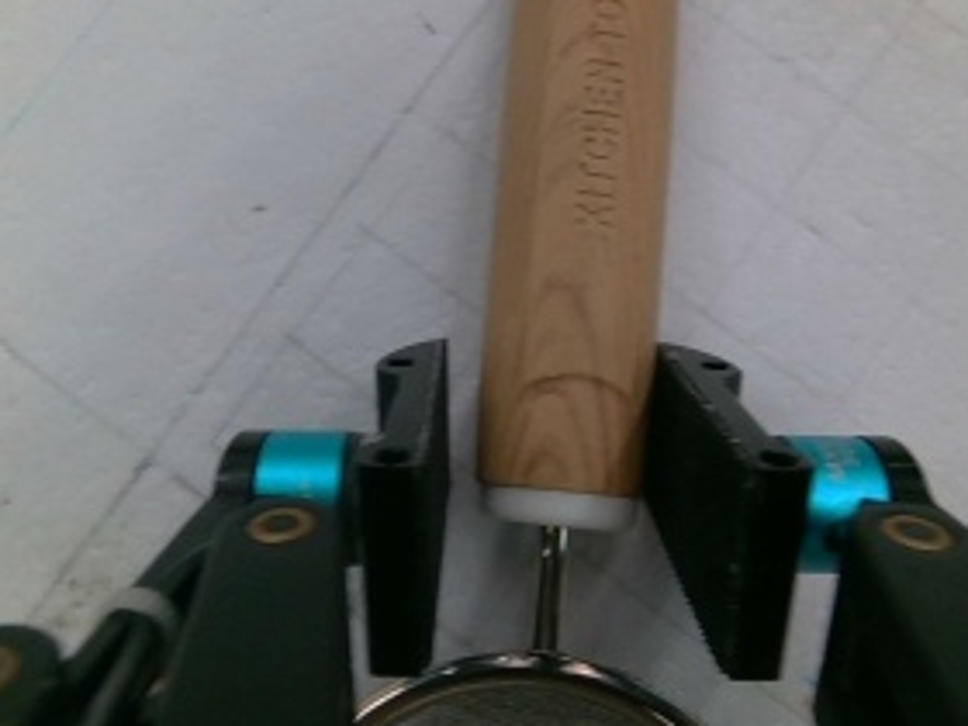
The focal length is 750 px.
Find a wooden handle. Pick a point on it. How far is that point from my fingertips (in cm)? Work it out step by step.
Where the fingertips would meet: at (541, 420), depth ~ 11.4 cm
Wooden handle: at (585, 126), depth ~ 9.9 cm
Forward = object depth - fingertip depth = 9.9 - 11.4 = -1.5 cm
Right of the fingertips ~ 0.5 cm
Down from the fingertips ~ -4.0 cm
Straight-line distance = sqrt(forward**2 + right**2 + down**2) = sqrt((-1.5)**2 + 0.5**2 + (-4.0)**2) = 4.3 cm
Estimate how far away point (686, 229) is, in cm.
11.2
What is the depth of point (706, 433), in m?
0.08
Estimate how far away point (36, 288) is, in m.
0.11
